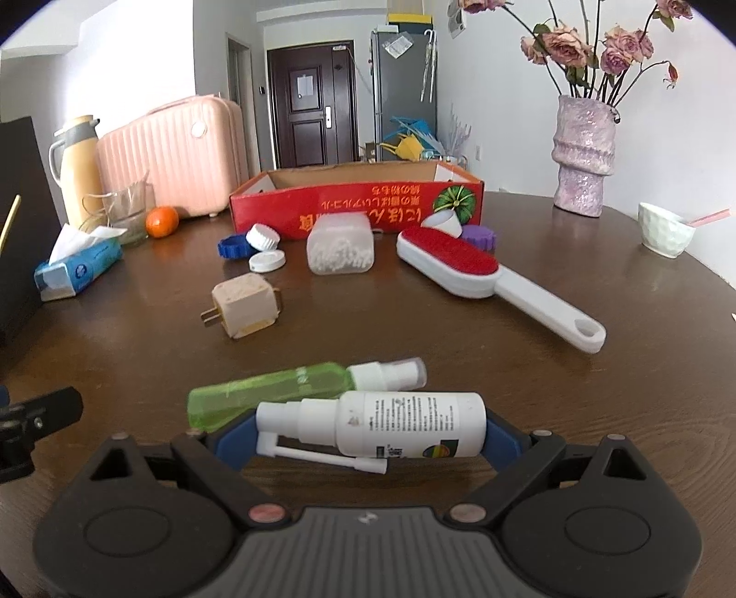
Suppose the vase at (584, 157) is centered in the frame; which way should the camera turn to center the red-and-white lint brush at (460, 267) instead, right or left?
Left.
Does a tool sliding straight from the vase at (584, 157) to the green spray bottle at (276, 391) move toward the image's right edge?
No.
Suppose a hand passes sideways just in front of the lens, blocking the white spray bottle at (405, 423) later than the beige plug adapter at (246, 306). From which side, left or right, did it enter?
Left.
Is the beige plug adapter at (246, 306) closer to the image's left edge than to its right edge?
Yes.
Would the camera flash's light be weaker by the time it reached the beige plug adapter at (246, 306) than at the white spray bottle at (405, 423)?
Yes.
